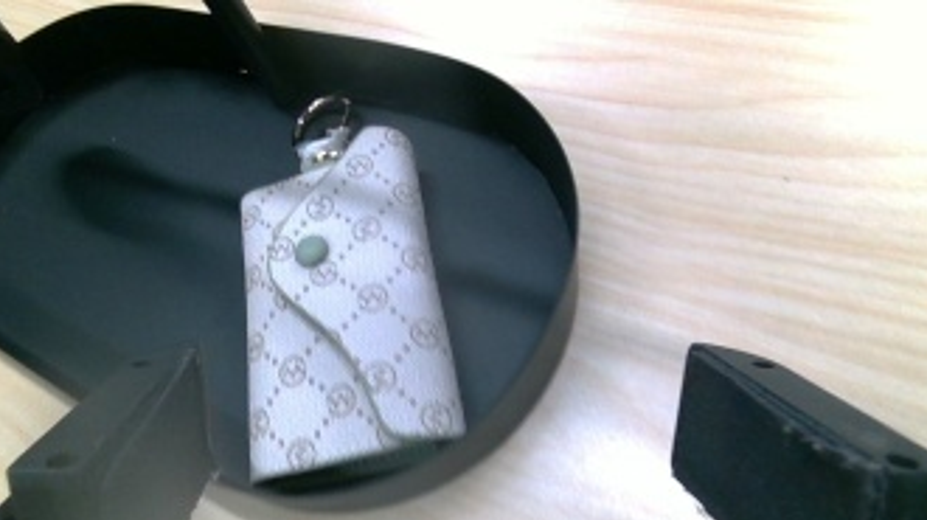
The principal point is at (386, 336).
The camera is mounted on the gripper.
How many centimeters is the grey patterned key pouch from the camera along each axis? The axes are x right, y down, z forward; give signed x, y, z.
-0.9, 1.3, 17.0
